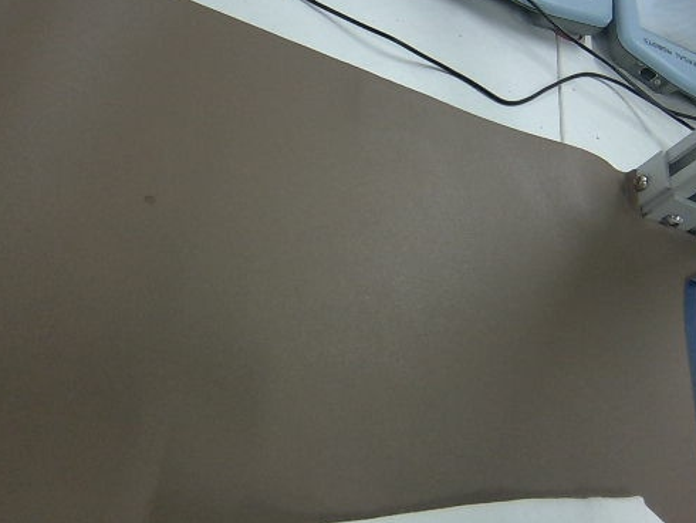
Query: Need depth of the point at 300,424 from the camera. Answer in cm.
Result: 24.6 centimetres.
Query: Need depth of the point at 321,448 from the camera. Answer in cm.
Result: 24.5 centimetres.
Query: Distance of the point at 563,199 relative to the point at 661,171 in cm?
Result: 5.5 centimetres.
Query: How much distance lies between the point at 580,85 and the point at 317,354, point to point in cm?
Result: 43.7 centimetres.
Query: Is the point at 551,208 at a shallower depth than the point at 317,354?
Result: No.
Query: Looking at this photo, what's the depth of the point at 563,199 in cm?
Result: 35.3 centimetres.
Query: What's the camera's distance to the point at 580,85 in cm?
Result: 58.7 centimetres.
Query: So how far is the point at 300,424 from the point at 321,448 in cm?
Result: 1.2 centimetres.
